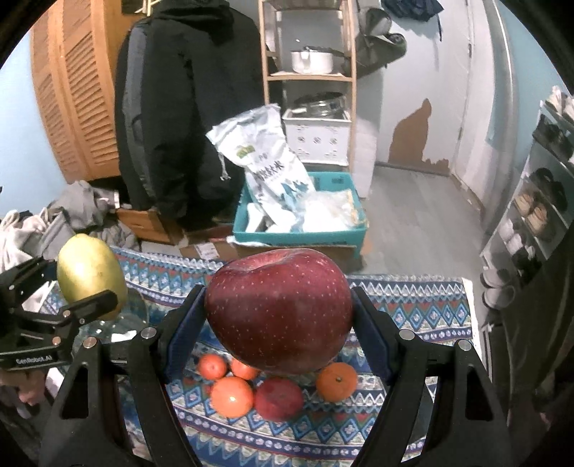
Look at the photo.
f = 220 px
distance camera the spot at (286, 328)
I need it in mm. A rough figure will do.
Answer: Looks like 78 millimetres.
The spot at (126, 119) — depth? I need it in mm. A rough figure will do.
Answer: Looks like 504 millimetres.
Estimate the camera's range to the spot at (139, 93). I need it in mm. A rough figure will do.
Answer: 453 millimetres, roughly.
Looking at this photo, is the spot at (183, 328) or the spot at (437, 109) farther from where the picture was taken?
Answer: The spot at (437, 109) is farther.
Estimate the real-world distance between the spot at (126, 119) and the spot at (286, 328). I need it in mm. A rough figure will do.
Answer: ~747 millimetres
